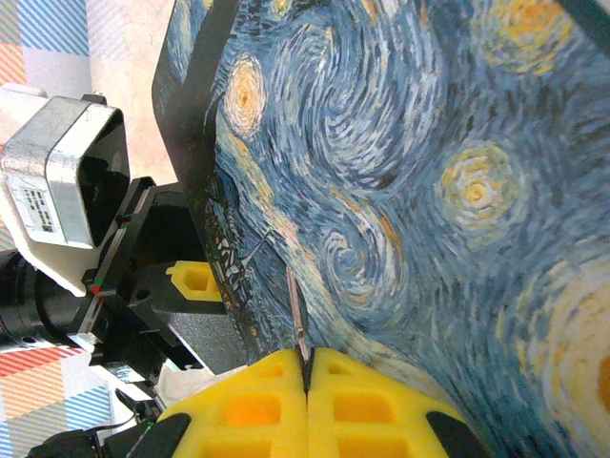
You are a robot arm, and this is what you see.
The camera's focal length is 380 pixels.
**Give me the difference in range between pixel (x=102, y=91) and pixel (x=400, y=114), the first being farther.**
43.4 centimetres.

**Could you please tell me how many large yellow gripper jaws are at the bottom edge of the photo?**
Two jaws.

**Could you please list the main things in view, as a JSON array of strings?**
["yellow gripper jaws", "surface printed with a swirling painted night sky", "black robot arm", "silver and black motor", "thin object near the gripper tips", "checkered patterned cloth"]

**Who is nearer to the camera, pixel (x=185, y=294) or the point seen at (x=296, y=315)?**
The point seen at (x=296, y=315).

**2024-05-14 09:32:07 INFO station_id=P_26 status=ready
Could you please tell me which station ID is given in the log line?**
The station ID given in the log line is P_26.

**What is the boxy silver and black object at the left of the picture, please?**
It appears to be a motor on a piece of robotic equipment.

